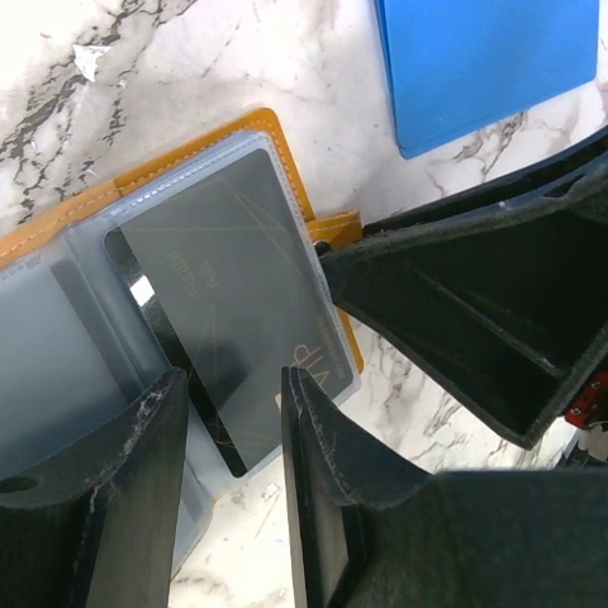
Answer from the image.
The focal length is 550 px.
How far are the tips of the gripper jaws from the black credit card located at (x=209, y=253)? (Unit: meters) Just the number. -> 0.035
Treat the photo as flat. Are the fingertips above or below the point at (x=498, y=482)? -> above
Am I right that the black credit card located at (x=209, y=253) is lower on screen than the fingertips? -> no
